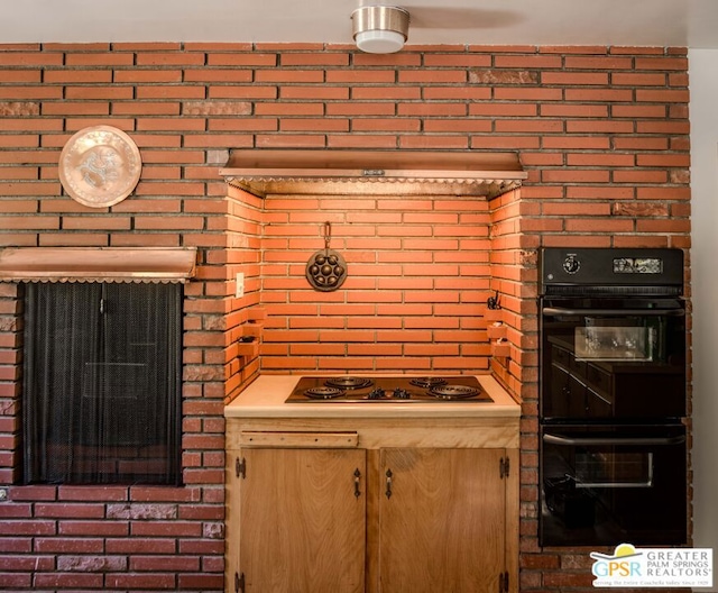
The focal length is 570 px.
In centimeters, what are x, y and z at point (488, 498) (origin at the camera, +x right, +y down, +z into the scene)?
(61, 95, 267)

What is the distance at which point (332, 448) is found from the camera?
8.71 feet

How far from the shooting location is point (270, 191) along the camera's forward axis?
3312 mm

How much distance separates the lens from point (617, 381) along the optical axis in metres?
2.63

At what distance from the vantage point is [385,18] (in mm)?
2363

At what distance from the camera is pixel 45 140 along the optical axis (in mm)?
2754

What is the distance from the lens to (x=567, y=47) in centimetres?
277

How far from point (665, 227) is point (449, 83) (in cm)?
126

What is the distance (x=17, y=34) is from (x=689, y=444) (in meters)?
3.79

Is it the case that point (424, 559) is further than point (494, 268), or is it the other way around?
point (494, 268)

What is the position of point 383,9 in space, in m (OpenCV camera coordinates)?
(0.10, -1.20, 2.37)

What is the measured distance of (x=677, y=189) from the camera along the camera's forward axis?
9.04 feet

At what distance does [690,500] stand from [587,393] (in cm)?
79

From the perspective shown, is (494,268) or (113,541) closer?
(113,541)

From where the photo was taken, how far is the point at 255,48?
9.09 ft

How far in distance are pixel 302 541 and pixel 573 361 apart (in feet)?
5.01

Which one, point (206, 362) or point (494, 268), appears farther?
point (494, 268)

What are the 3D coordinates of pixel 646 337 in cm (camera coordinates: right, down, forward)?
(134, 19, 265)

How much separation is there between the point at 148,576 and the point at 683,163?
10.7 feet

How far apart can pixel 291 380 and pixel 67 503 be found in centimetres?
126

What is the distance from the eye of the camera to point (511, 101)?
276cm
